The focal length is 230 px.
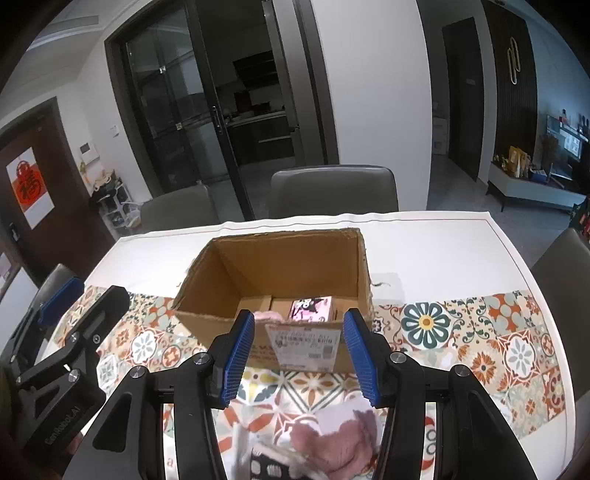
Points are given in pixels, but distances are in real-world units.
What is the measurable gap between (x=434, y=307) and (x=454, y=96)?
3333 millimetres

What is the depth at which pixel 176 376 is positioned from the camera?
0.065 meters

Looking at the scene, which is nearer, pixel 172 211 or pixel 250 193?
pixel 172 211

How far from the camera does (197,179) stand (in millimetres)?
1628

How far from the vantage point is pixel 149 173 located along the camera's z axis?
154.7cm

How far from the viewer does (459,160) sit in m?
2.366

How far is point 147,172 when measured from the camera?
152.4 centimetres

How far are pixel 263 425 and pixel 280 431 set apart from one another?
2.7cm

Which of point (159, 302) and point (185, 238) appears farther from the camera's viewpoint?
point (185, 238)

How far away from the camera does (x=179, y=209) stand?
2.391ft

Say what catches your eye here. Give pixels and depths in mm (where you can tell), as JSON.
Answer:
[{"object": "open cardboard box", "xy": [229, 318]}, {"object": "colourful tiled runner", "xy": [479, 332], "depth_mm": 276}, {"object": "shipping label", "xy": [306, 343], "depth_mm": 231}, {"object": "white table", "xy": [443, 251], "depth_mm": 431}]

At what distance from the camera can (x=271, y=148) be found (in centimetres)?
312.7

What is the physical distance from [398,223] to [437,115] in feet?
10.578

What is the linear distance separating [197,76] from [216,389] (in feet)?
5.658

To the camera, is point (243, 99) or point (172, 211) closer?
point (172, 211)

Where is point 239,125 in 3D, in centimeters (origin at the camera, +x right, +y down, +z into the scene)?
(-87.8, -192.9, 293.8)

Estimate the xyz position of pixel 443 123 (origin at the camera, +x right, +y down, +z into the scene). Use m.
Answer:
(2.108, -1.905, 2.388)

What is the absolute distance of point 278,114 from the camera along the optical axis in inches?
108.91
